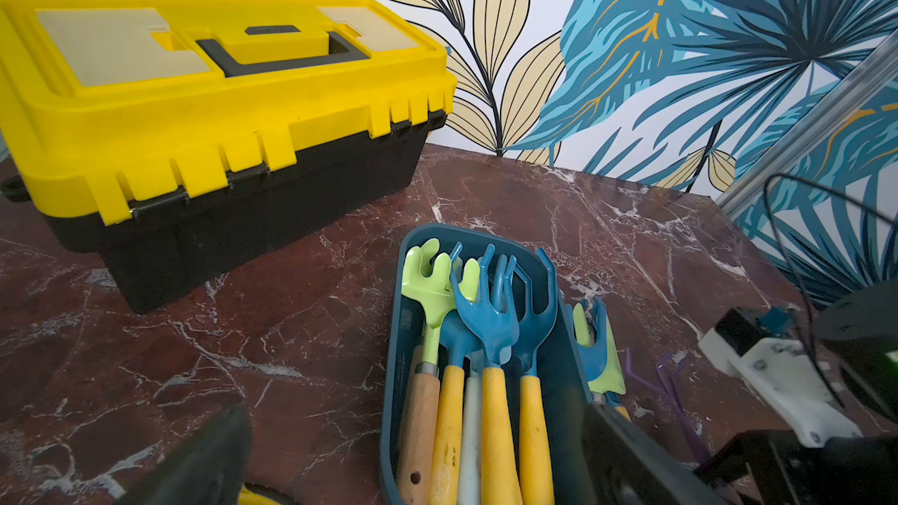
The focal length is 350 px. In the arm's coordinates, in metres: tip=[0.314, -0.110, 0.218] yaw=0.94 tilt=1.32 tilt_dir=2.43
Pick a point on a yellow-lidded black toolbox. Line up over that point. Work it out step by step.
Yellow-lidded black toolbox: pixel (216, 126)
Where the gripper would land: below the picture
Error right in the picture ~ -0.120 m
Error up in the picture ~ 0.170 m
Picture right, in the arm's axes = (cos(yaw), sin(yaw)) = (cos(0.94), sin(0.94)) = (0.590, 0.808)
Picture up, in the arm's axes = (-sin(yaw), cos(yaw)) = (-0.808, 0.590)
Move = error right * picture right + error up * picture up = -0.120 * (0.590, 0.808) + 0.170 * (-0.808, 0.590) = (-0.208, 0.003) m
Goal = tip + move = (0.314, -0.110) + (-0.208, 0.003) = (0.106, -0.107) m
Length of the move = sqrt((-0.208)**2 + 0.003**2) = 0.208 m
Lined up already (within 0.02 m)? 0.208 >= 0.02, so no
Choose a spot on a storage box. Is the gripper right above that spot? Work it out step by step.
Storage box: pixel (392, 343)
Where the gripper would land: below the picture
Error right in the picture ~ 0.026 m
Error up in the picture ~ 0.100 m
Picture right, in the arm's axes = (cos(yaw), sin(yaw)) = (cos(0.94), sin(0.94)) = (0.590, 0.808)
Picture up, in the arm's axes = (-sin(yaw), cos(yaw)) = (-0.808, 0.590)
Move = error right * picture right + error up * picture up = 0.026 * (0.590, 0.808) + 0.100 * (-0.808, 0.590) = (-0.065, 0.080) m
Goal = tip + move = (0.314, -0.110) + (-0.065, 0.080) = (0.249, -0.030) m
Length of the move = sqrt((-0.065)**2 + 0.080**2) = 0.103 m
Lined up (within 0.02 m)? 0.103 >= 0.02, so no
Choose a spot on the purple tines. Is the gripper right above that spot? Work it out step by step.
Purple tines: pixel (670, 381)
Where the gripper would land: below the picture
Error right in the picture ~ 0.362 m
Error up in the picture ~ 0.143 m
Picture right, in the arm's axes = (cos(yaw), sin(yaw)) = (cos(0.94), sin(0.94)) = (0.590, 0.808)
Picture up, in the arm's axes = (-sin(yaw), cos(yaw)) = (-0.808, 0.590)
Move = error right * picture right + error up * picture up = 0.362 * (0.590, 0.808) + 0.143 * (-0.808, 0.590) = (0.098, 0.377) m
Goal = tip + move = (0.314, -0.110) + (0.098, 0.377) = (0.412, 0.267) m
Length of the move = sqrt(0.098**2 + 0.377**2) = 0.390 m
Lined up (within 0.02 m)? 0.390 >= 0.02, so no
